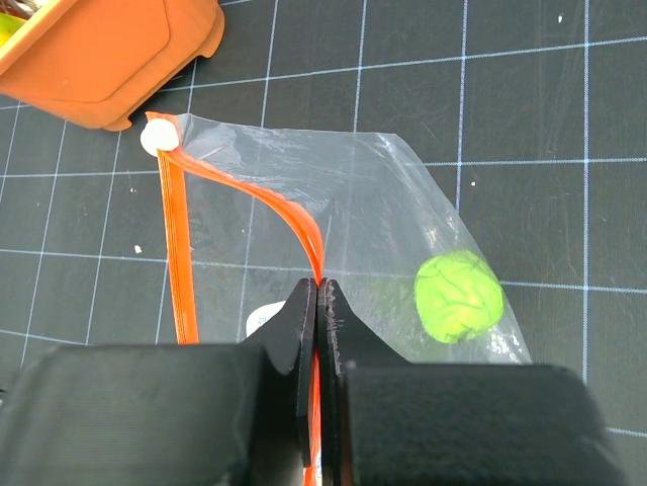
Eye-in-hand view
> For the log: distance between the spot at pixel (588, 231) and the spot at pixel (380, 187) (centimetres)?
18.3 cm
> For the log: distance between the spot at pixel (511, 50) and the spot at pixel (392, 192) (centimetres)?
17.4 cm
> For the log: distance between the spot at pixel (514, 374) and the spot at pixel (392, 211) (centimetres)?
35.4 cm
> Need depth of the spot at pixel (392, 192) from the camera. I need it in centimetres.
38.5 cm
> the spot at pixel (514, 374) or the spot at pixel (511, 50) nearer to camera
the spot at pixel (514, 374)
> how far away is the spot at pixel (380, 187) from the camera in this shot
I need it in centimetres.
38.9 cm
